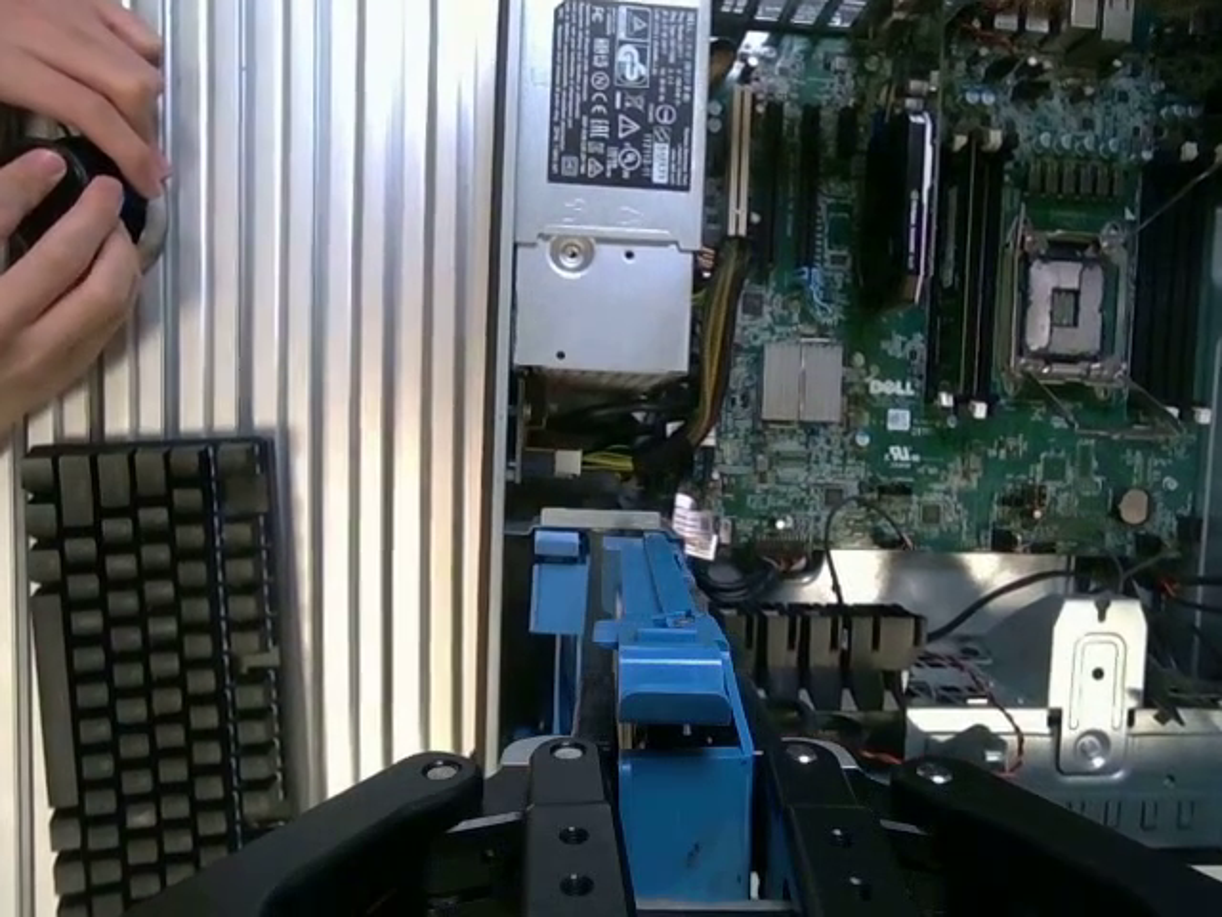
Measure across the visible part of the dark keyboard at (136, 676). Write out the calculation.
Physical size ≈ 12.3 cm
Opposite edges: (38, 682), (282, 668)
Apparent size = √((282 - 38)² + (682 - 668)²) = 244 px
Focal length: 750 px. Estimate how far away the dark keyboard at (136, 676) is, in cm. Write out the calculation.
Depth = focal length × physical size / apparent size = 750 × 12.3 / 244 = 37.8 cm
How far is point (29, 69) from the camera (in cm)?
35.1
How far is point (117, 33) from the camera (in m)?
0.379
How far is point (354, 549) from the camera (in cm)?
43.6
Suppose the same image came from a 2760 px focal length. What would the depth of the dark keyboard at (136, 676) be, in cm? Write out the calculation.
Depth = focal length × physical size / apparent size = 2760 × 12.3 / 244 = 139.1 cm
